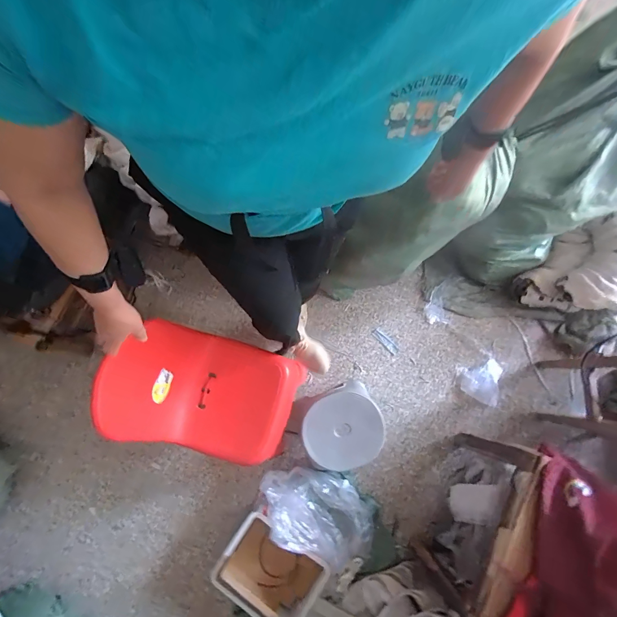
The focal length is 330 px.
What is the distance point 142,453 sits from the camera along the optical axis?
1255mm

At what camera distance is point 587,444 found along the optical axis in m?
1.167

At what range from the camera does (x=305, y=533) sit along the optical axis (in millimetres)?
969

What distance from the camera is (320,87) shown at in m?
0.212

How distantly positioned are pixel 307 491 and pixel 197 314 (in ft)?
2.599

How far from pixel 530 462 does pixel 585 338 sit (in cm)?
75.8

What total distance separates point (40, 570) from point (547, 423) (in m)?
1.879

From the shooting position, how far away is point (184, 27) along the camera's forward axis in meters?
0.177

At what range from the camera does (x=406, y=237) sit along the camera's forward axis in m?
0.852

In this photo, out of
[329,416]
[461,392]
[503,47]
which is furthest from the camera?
[461,392]

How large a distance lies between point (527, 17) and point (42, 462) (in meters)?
1.680

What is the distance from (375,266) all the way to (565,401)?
3.047 feet

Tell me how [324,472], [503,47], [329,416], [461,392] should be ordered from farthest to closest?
[461,392]
[324,472]
[329,416]
[503,47]

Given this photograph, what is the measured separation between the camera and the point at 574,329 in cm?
130.2

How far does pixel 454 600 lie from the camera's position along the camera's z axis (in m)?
0.848

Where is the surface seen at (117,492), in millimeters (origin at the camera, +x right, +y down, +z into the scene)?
(-722, 697, 1176)

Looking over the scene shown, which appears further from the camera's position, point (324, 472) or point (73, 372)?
point (73, 372)

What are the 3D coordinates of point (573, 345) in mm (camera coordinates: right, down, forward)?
(1011, 145, 1254)

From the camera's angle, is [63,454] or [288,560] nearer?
[288,560]

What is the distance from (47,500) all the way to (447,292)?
171.6 centimetres

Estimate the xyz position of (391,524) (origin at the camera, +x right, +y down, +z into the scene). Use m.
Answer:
(0.290, 0.761, 1.106)

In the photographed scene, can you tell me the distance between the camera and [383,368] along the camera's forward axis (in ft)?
4.180
